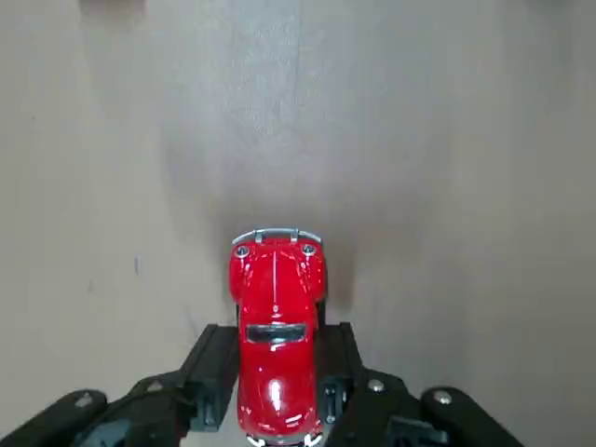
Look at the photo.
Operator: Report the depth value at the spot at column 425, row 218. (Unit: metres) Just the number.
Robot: 0.182
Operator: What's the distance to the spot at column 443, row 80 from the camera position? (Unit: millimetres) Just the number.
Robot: 173
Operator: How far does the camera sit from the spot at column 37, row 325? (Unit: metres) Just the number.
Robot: 0.196
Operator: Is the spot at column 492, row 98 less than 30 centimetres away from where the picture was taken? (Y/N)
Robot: Y.
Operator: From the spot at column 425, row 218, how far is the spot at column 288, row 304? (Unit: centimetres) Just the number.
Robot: 8.8
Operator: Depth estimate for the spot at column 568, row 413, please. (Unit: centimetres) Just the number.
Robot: 19.5
